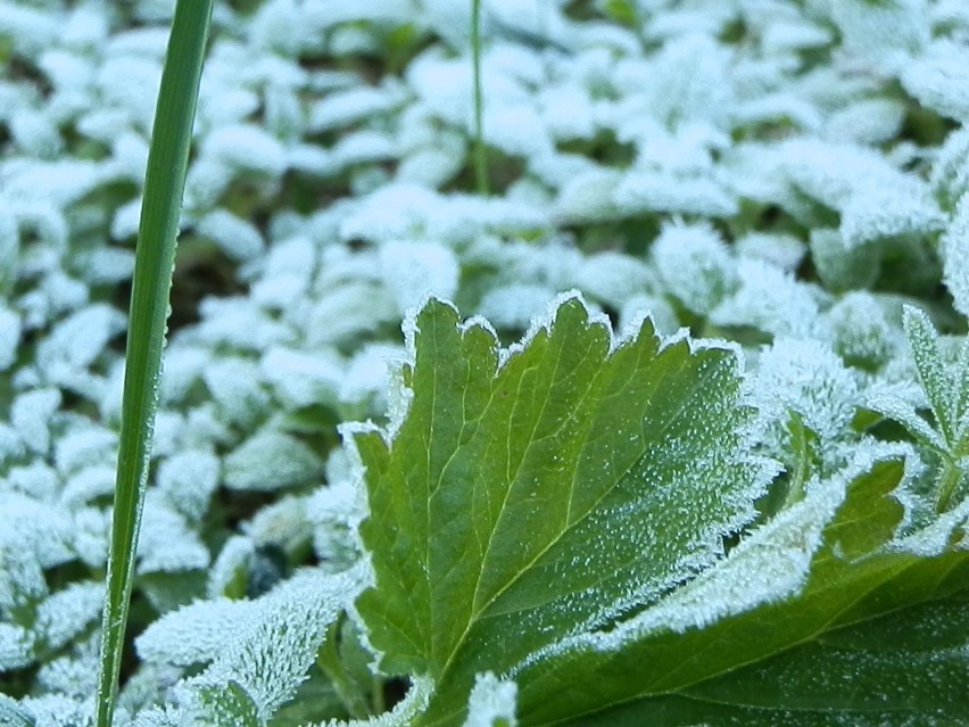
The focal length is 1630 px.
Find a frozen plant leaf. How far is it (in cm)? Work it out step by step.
Position in the image: (271, 463)
Edge pixels: (225, 467), (320, 459)
Apparent span = √((320 − 225)² + (467 − 459)²) = 95 px
Real span ≈ 1.6 cm
Depth = focal length × real span ÷ apparent span = 1630 × 1.6 ÷ 95 = 27.5 cm
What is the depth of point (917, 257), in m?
0.274
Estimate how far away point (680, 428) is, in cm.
21.5
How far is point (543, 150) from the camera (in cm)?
32.1
